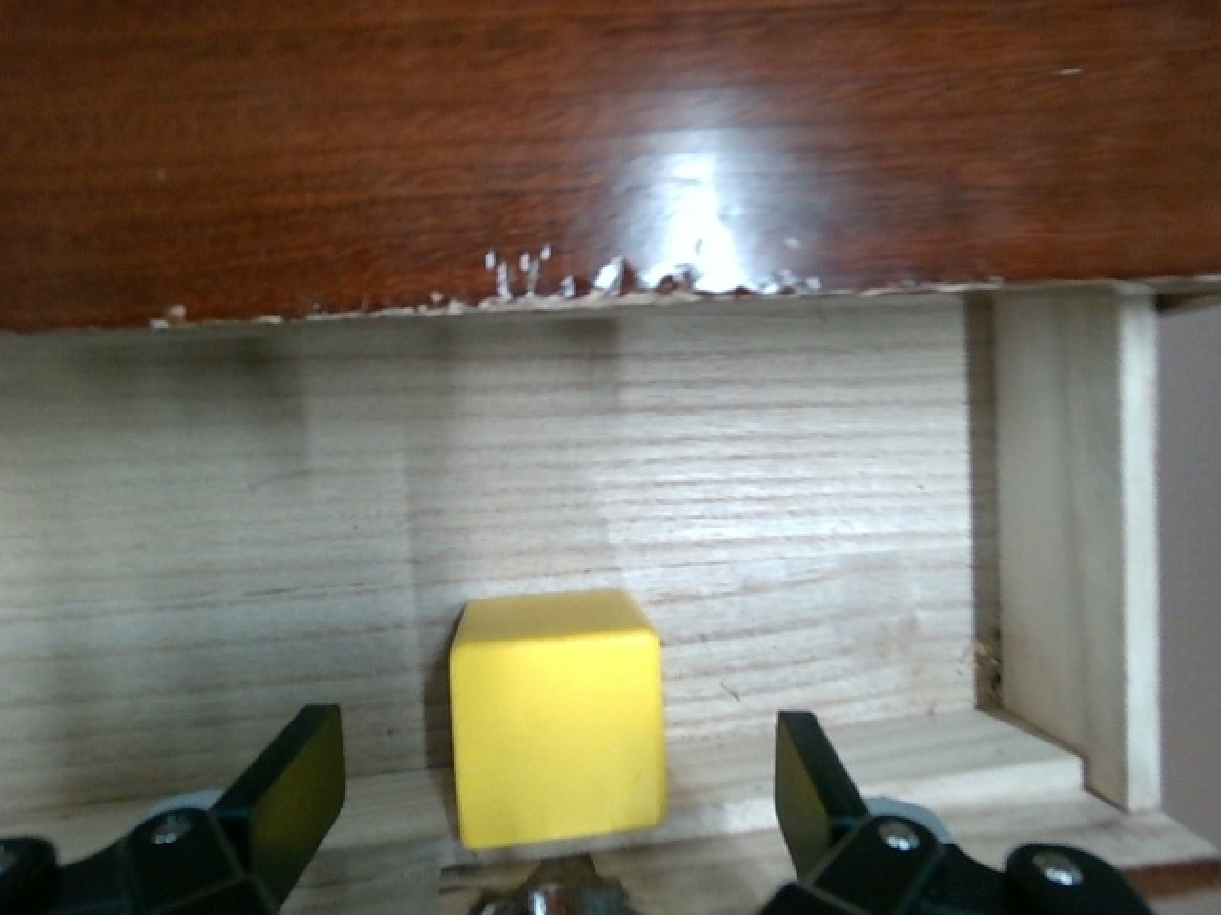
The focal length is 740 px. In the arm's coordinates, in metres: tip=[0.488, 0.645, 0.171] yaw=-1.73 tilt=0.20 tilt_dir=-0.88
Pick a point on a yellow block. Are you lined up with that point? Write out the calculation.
Yellow block: at (558, 715)
Where the gripper would land: (561, 707)
Offset right in the image ≈ -0.001 m
Offset up in the image ≈ -0.002 m
Image right, in the arm's axes = (cos(yaw), sin(yaw)) = (cos(-1.73), sin(-1.73)) = (-0.159, -0.987)
Image up, in the arm's axes = (-sin(yaw), cos(yaw)) = (0.987, -0.159)
Move = offset right · image right + offset up · image up = -0.001 · (-0.159, -0.987) + (-0.002) · (0.987, -0.159) = (-0.002, 0.001) m
New position = tip + move = (0.488, 0.645) + (-0.002, 0.001) = (0.486, 0.646) m
Length of the move = √((-0.002)² + 0.001²) = 0.002 m
Lined up (within 0.02 m)? 0.002 < 0.02, so yes
